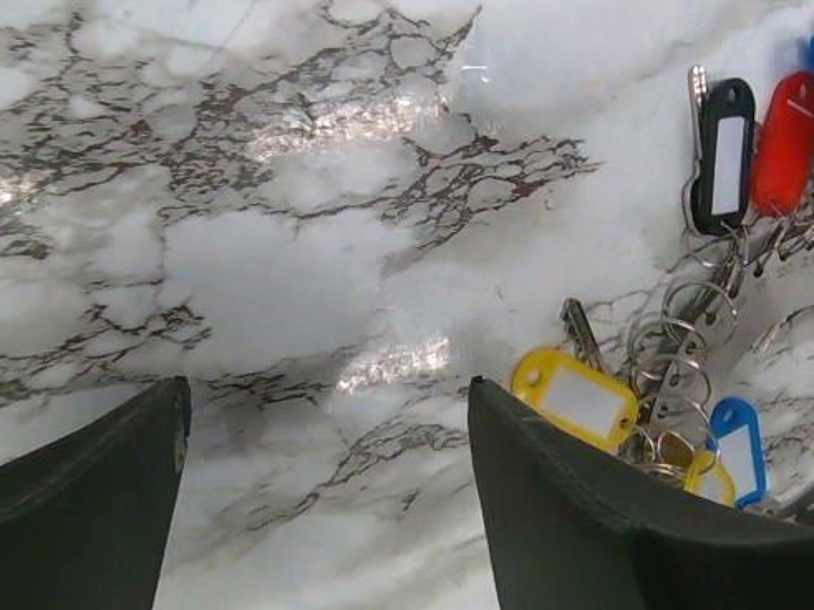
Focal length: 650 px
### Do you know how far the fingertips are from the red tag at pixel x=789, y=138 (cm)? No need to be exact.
About 18 centimeters

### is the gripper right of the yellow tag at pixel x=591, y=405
No

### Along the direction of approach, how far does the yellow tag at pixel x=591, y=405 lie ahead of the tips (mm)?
About 28 millimeters

